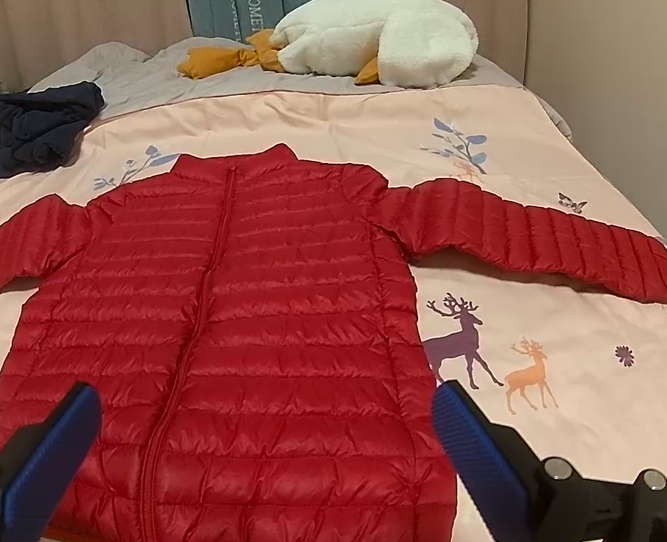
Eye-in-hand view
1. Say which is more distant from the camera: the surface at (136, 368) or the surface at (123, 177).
surface at (123, 177)
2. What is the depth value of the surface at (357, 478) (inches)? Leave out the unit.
8.9
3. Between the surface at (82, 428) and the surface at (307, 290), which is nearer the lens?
surface at (82, 428)
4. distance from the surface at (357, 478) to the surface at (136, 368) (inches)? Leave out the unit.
7.6
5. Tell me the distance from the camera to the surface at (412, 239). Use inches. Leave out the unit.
16.8
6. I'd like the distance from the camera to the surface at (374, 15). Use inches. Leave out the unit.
29.6
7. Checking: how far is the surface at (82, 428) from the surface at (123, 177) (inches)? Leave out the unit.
26.0
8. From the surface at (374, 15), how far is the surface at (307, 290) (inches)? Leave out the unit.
27.5
